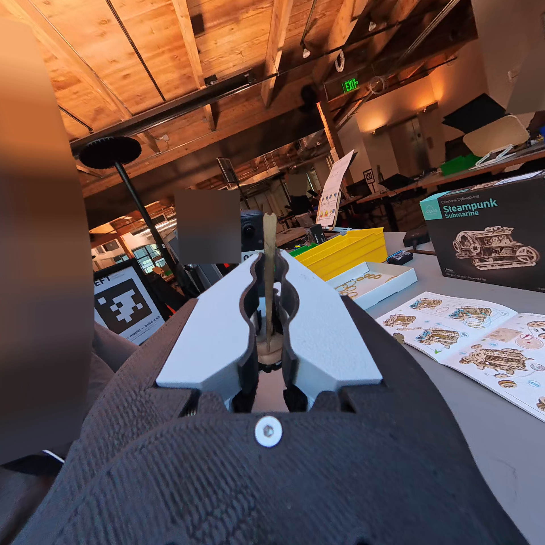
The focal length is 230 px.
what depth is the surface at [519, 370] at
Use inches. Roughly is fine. It's roughly 10 in from the lens.
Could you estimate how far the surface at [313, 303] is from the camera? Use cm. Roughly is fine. Around 9 cm.
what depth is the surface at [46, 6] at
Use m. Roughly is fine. It's about 2.00 m away.
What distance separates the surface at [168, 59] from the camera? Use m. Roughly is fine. Estimated at 3.02 m.
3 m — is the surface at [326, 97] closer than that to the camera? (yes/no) No.
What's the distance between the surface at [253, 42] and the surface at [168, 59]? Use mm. approx 1307 mm
